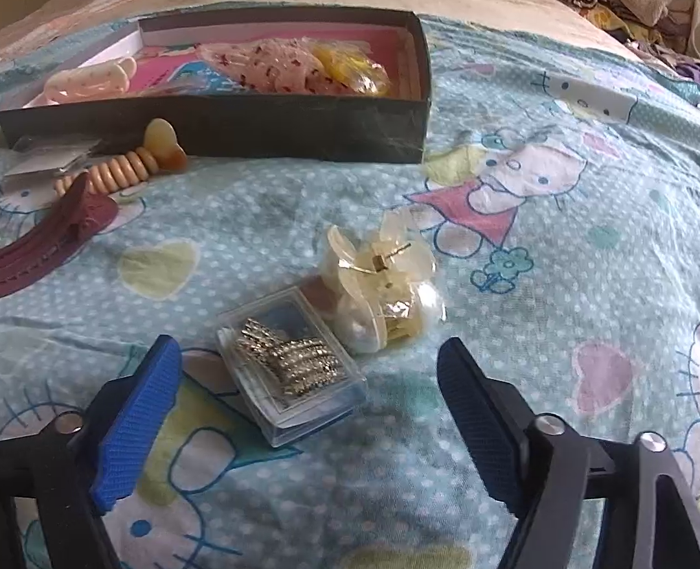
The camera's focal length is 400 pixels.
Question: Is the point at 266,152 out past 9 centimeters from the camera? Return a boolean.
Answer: True

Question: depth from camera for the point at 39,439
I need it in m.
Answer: The z-distance from the camera to the point at 39,439 is 0.058 meters.

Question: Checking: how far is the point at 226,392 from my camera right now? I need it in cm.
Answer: The distance between the lens and the point at 226,392 is 12.2 centimeters.

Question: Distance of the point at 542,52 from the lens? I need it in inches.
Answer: Looking through the camera, the point at 542,52 is about 14.4 inches away.

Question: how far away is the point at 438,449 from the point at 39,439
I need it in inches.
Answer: The straight-line distance between the point at 39,439 and the point at 438,449 is 4.2 inches.

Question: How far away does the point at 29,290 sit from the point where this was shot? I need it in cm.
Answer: The camera is separated from the point at 29,290 by 13.9 centimeters.

